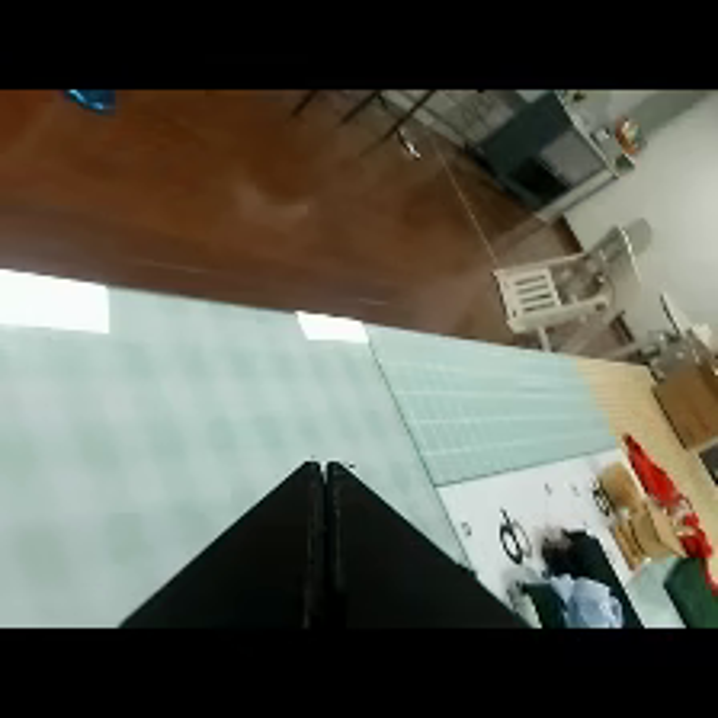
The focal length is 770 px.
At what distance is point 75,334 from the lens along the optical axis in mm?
671

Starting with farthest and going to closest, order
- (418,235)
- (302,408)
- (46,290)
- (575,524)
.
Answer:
(418,235), (575,524), (302,408), (46,290)

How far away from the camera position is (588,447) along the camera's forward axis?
185.1 centimetres

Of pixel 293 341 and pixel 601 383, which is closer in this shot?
pixel 293 341

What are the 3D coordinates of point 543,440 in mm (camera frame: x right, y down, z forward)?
(432, 143, 1584)

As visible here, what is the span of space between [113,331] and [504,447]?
0.864m

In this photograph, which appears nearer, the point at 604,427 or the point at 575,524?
the point at 575,524

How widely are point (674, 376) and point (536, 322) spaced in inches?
82.89

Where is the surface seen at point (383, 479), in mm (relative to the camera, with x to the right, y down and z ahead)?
(62, 137, 975)

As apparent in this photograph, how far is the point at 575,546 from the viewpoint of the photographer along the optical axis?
1.303 m

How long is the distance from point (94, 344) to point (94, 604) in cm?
23.6

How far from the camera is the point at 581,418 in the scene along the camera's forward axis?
1948 millimetres

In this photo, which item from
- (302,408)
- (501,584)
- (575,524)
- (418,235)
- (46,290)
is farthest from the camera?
(418,235)

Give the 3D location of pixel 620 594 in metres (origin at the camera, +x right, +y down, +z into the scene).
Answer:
(0.483, 0.377, 1.295)

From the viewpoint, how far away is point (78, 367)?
657 millimetres

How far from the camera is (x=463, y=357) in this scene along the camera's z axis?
4.719 feet

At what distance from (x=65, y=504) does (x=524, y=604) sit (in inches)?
29.59

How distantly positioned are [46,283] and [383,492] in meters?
0.481

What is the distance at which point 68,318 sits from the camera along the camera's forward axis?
675 mm

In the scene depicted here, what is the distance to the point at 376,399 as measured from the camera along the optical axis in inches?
42.12

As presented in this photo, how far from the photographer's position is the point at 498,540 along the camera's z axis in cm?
116.1

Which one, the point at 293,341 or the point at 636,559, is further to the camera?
the point at 636,559

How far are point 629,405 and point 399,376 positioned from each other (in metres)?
1.633
